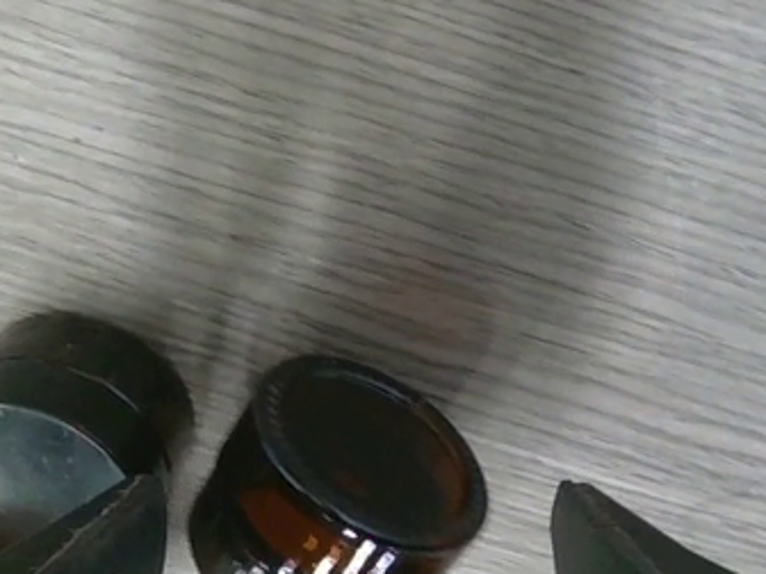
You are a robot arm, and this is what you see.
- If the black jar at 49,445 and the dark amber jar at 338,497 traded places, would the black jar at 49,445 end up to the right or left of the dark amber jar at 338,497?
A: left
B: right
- B
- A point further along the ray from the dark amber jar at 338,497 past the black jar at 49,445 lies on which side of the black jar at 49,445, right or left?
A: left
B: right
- A
